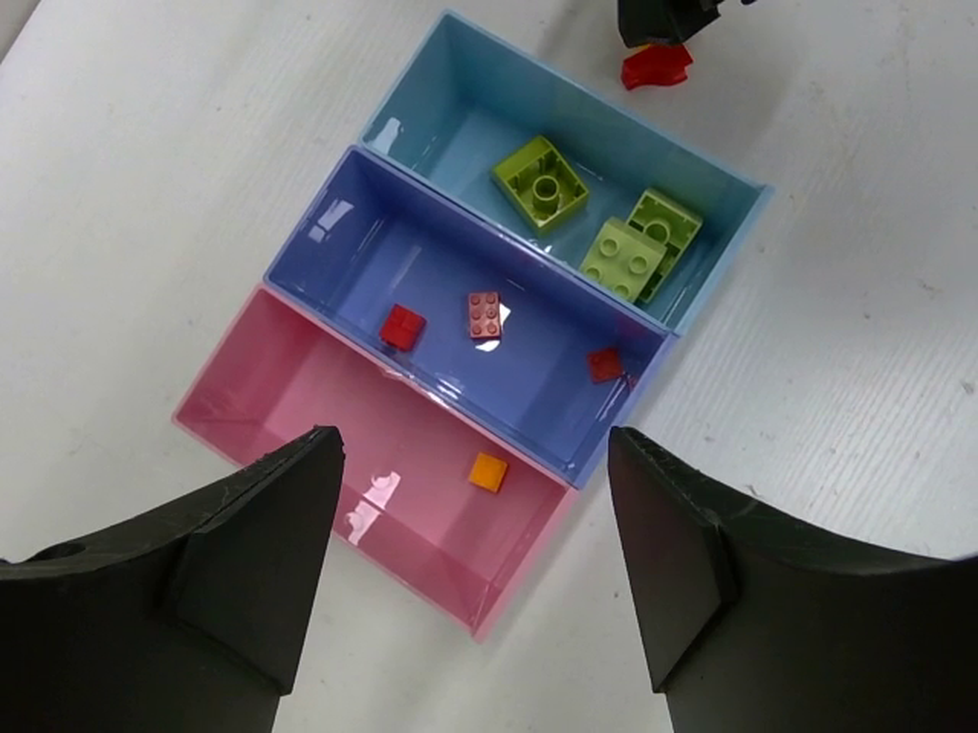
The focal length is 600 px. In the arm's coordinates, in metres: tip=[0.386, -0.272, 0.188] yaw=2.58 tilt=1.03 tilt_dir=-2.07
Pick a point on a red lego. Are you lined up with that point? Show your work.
Red lego: pixel (483, 304)
Going straight down, the gripper lands at: (506, 447)
Error right in the picture: about -0.017 m
Error up in the picture: about 0.076 m
Picture right, in the arm's axes = (cos(yaw), sin(yaw)) = (cos(2.58), sin(2.58)) = (-0.846, 0.533)
Picture up, in the arm's axes = (-sin(yaw), cos(yaw)) = (-0.533, -0.846)
Move = error right * picture right + error up * picture up = -0.017 * (-0.846, 0.533) + 0.076 * (-0.533, -0.846) = (-0.026, -0.073) m
Target = tip + move = (0.386, -0.272) + (-0.026, -0.073) = (0.360, -0.345) m
Distance to move = sqrt((-0.026)^2 + (-0.073)^2) = 0.077 m
Lined up (within 0.02 m)? 0.077 >= 0.02, so no
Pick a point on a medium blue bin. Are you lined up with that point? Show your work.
Medium blue bin: pixel (474, 98)
Going straight down, the gripper lands at: (506, 447)
Error right in the picture: about -0.020 m
Error up in the picture: about 0.188 m
Picture right, in the arm's axes = (cos(yaw), sin(yaw)) = (cos(2.58), sin(2.58)) = (-0.846, 0.533)
Picture up, in the arm's axes = (-sin(yaw), cos(yaw)) = (-0.533, -0.846)
Move = error right * picture right + error up * picture up = -0.020 * (-0.846, 0.533) + 0.188 * (-0.533, -0.846) = (-0.083, -0.170) m
Target = tip + move = (0.386, -0.272) + (-0.083, -0.170) = (0.303, -0.442) m
Distance to move = sqrt((-0.083)^2 + (-0.170)^2) = 0.189 m
Lined up (within 0.02 m)? 0.189 >= 0.02, so no
